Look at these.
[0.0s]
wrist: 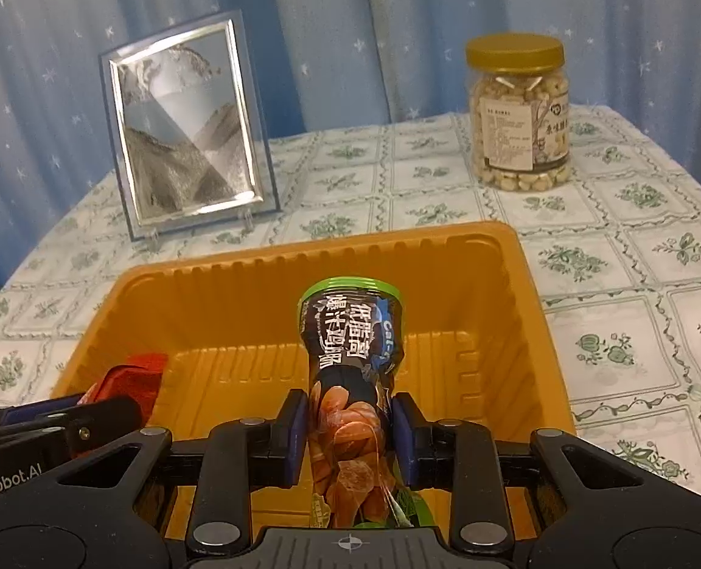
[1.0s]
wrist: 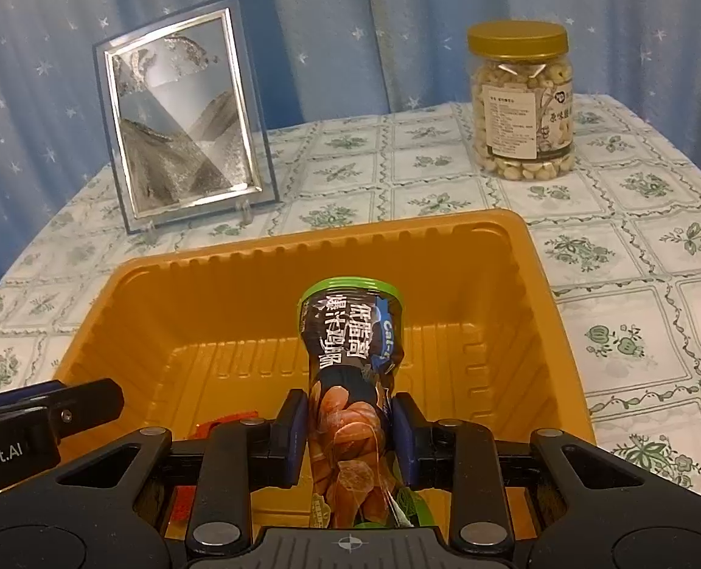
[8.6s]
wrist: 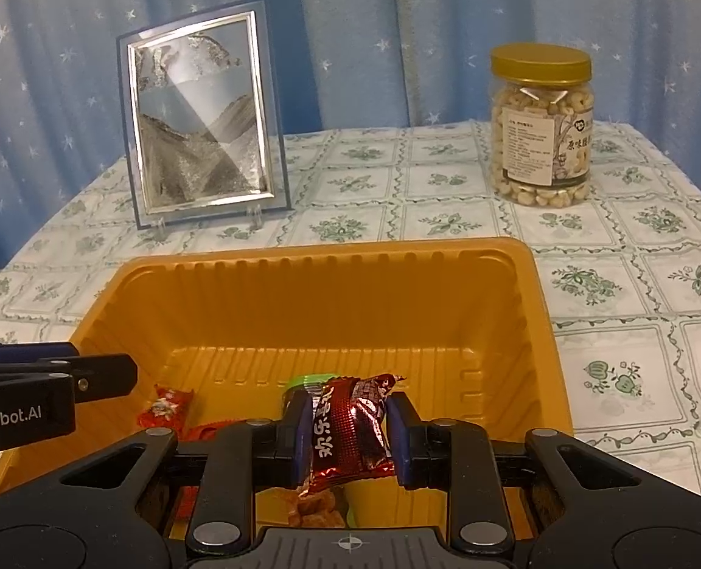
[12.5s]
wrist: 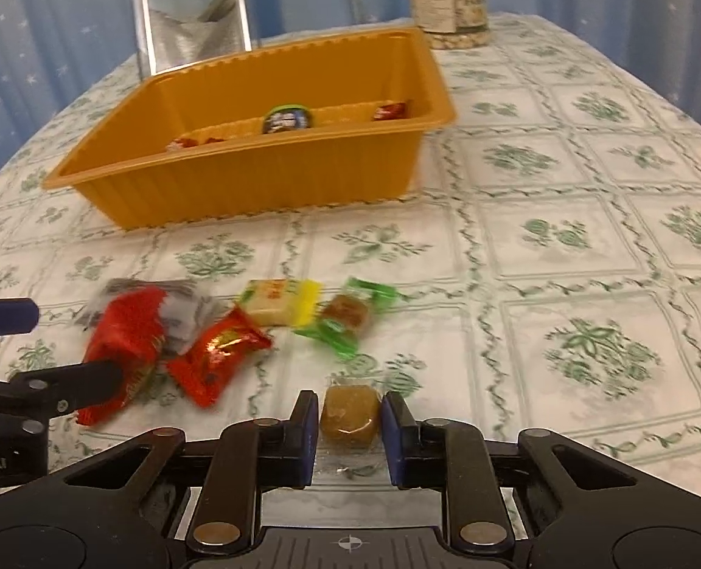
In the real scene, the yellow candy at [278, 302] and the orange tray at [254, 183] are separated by 9.2 cm, point to point.
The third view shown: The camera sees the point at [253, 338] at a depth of 30.4 cm.
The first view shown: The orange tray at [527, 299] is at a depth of 21.2 cm.
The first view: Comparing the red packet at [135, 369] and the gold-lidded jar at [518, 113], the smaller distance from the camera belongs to the red packet.
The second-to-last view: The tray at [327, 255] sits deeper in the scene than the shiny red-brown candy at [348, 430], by 13.7 cm.
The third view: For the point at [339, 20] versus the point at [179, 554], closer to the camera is the point at [179, 554].
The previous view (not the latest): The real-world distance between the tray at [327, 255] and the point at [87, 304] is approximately 26.0 cm.
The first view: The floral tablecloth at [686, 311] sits 25.3 cm from the camera.
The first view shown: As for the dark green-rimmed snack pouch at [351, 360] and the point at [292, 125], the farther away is the point at [292, 125].
